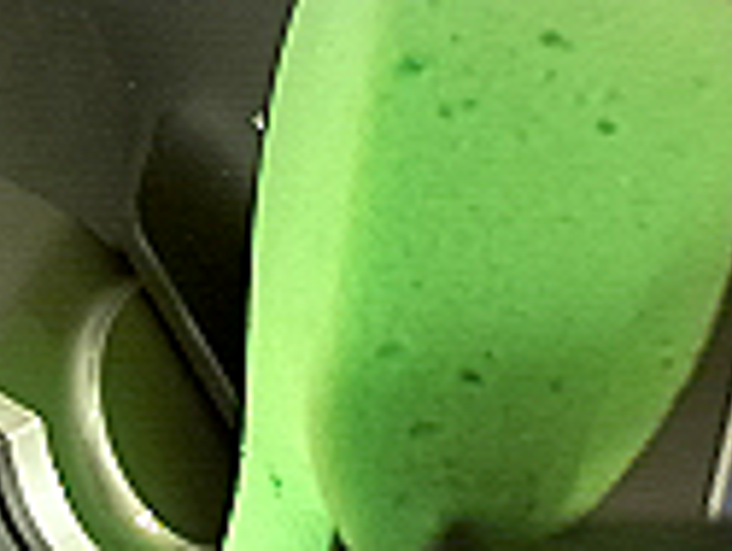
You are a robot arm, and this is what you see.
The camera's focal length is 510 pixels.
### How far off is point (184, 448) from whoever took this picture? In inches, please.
6.4

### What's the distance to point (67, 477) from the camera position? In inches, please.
5.3

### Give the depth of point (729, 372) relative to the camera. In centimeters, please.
16.4

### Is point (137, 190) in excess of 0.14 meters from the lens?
Yep

